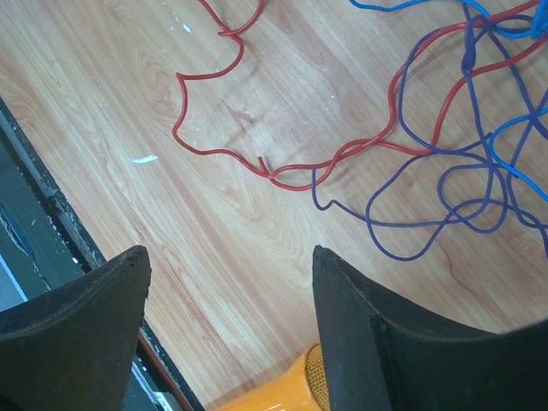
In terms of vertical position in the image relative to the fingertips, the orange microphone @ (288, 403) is further down.
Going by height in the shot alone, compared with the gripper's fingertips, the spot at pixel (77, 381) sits lower.
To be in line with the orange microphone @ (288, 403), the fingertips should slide 3.6 cm to the right.
